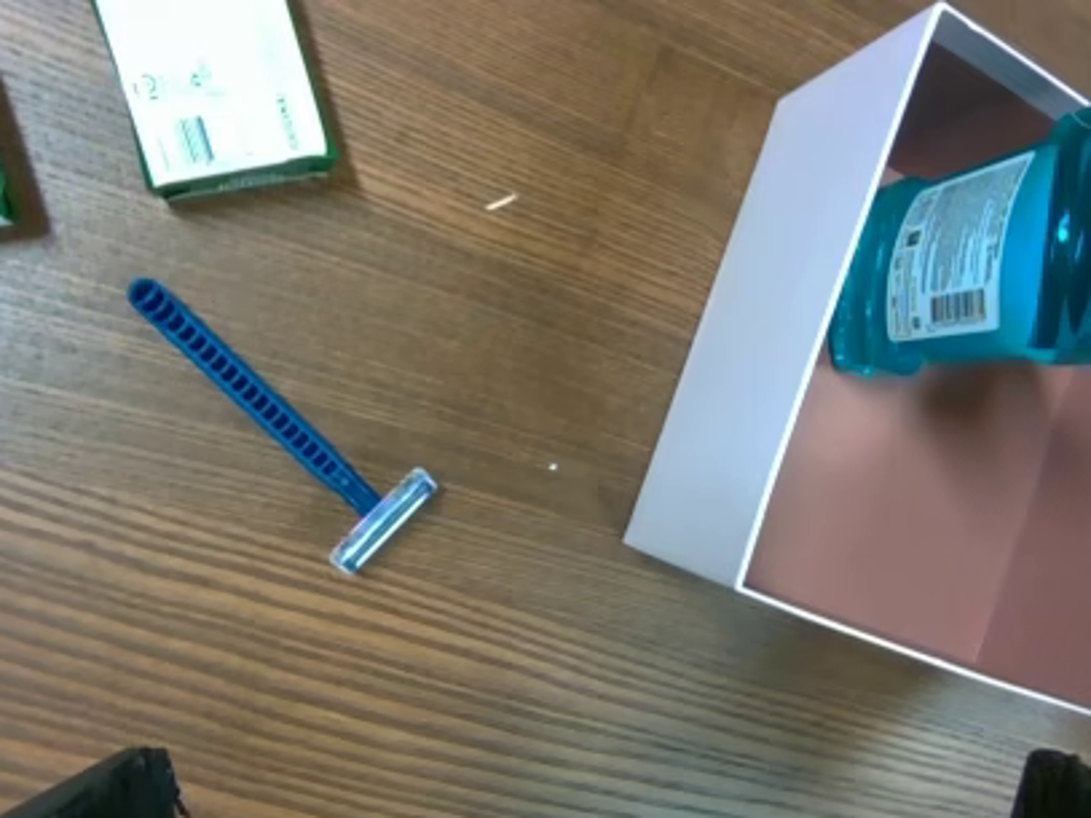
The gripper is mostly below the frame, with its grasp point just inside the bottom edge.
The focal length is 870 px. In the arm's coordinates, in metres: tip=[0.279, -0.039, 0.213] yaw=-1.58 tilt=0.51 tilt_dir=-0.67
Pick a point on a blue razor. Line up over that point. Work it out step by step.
Blue razor: pixel (387, 510)
Spot straight below the gripper: (390, 540)
Error right in the image ~ -0.002 m
Error up in the image ~ 0.012 m
Image right, in the arm's axes = (cos(yaw), sin(yaw)) = (cos(-1.58), sin(-1.58)) = (-0.009, -1.000)
Image up, in the arm's axes = (-sin(yaw), cos(yaw)) = (1.000, -0.009)
Move = error right * image right + error up * image up = -0.002 * (-0.009, -1.000) + 0.012 * (1.000, -0.009) = (0.012, 0.002) m
Target = tip + move = (0.279, -0.039) + (0.012, 0.002) = (0.291, -0.037) m
Distance to move = sqrt(0.012**2 + 0.002**2) = 0.012 m
Lined up before the move (within 0.02 m)? 0.012 < 0.02, so yes
